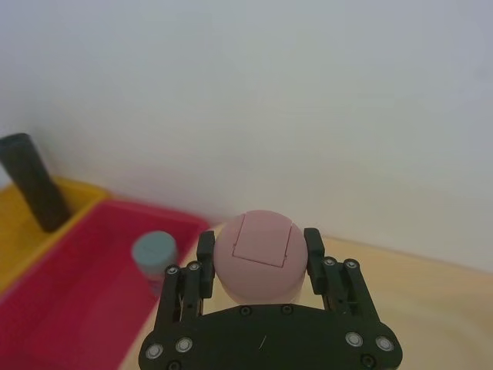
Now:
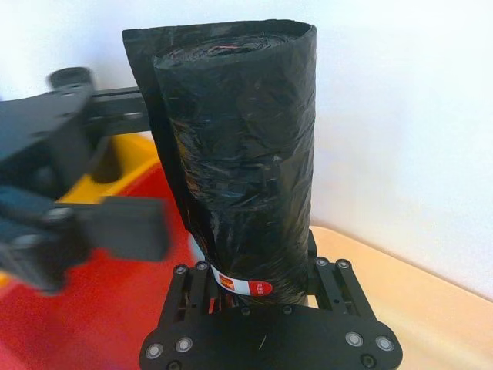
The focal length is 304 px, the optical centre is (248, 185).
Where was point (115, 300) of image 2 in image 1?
[76, 324]
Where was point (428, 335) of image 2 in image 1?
hidden
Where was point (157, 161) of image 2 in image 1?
[101, 198]
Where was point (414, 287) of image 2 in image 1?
hidden
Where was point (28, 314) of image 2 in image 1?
out of view
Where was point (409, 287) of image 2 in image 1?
hidden
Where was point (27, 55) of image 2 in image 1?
out of view
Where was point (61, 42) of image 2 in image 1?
out of view
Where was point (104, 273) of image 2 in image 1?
[64, 304]
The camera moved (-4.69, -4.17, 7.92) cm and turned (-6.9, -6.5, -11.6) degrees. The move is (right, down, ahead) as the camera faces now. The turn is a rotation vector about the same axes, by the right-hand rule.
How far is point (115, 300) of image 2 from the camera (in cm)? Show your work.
In image 1: (76, 324)
Lens distortion: small
Corrected for the turn = (76, 324) rotated by (6.9, 6.5, 11.6) degrees = (106, 246)
Shift in y = 246 - 300 = -54 px
Pixels from centre = 246 - 185 = 61 px
Depth = (focal length · move down - pixels from centre · move ahead) / shift = (304 · (-4.17) - 61 · 7.92) / (-54) = (-1267.68 - 483.12) / (-54) = -1750.8 / (-54) = 32.4 cm
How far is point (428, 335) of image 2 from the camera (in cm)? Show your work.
In image 1: hidden, so can't triangulate
Depth by eye ≈ 29.4 cm
